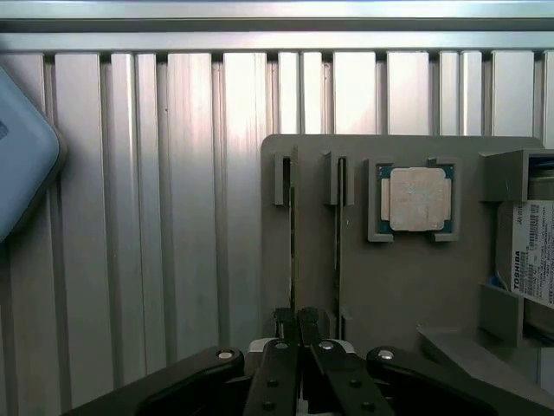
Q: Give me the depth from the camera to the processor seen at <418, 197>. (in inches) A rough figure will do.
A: Estimated at 9in.
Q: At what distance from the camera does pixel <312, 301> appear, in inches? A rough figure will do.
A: I'd estimate 10in.
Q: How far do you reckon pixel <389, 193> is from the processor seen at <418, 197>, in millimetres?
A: That's roughly 20mm.
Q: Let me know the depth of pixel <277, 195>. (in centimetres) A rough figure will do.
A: Its depth is about 22cm.
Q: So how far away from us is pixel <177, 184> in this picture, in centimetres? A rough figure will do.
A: Looks like 25cm.
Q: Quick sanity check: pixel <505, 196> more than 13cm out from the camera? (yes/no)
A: Yes.
